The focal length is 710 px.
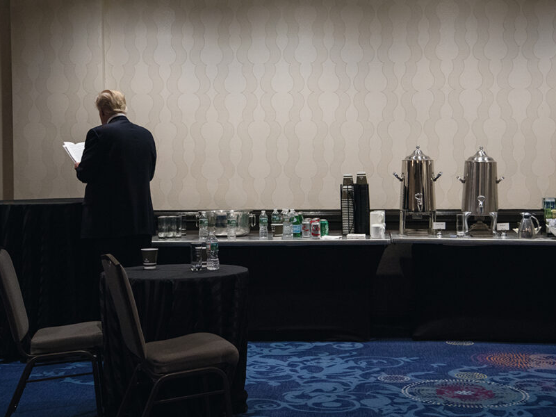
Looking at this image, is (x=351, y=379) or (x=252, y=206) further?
(x=252, y=206)

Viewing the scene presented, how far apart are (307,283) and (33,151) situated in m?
2.42

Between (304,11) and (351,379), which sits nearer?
(351,379)

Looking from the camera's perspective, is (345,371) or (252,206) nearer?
(345,371)

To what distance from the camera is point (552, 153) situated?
212 inches

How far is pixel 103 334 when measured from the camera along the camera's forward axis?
3.22 metres

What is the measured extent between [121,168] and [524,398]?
2541 mm

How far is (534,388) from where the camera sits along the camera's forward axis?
369 centimetres

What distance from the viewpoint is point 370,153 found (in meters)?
5.56

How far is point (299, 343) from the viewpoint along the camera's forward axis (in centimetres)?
489

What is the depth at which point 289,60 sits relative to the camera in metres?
5.61

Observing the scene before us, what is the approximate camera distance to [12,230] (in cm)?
437

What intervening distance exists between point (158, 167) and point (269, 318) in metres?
1.59

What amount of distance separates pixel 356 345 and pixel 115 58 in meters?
2.95

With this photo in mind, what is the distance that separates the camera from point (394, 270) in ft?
18.0

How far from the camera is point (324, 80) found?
558 cm

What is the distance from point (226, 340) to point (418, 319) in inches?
91.1

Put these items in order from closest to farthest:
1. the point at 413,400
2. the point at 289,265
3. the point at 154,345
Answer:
the point at 154,345 < the point at 413,400 < the point at 289,265

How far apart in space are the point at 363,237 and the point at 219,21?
212 centimetres

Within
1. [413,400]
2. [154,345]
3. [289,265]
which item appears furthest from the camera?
[289,265]

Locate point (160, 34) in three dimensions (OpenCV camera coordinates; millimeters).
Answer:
(-935, -1384, 5697)

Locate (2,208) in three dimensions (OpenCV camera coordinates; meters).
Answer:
(-1.67, 0.00, 4.38)

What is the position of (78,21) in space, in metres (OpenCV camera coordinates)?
(-1.55, -1.46, 5.60)
